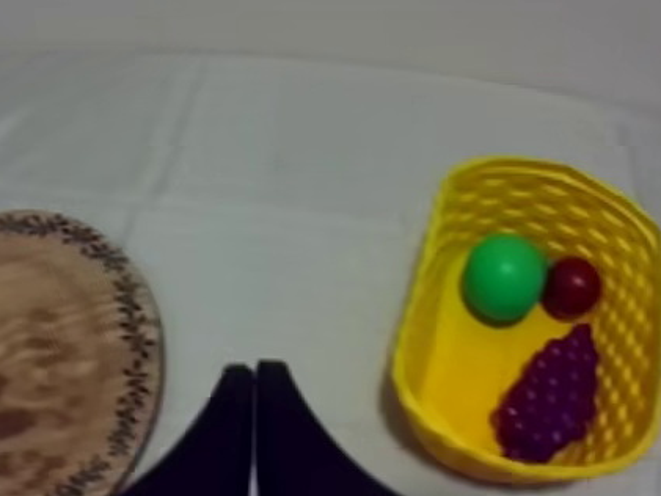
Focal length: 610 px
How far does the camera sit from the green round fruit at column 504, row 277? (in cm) 44 cm
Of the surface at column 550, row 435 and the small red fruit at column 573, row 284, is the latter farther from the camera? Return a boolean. true
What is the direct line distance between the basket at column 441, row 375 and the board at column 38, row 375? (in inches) 12 in
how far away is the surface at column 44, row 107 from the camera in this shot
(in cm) 59 cm
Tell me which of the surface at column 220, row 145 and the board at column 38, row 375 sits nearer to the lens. the board at column 38, row 375
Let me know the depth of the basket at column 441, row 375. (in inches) 18 in
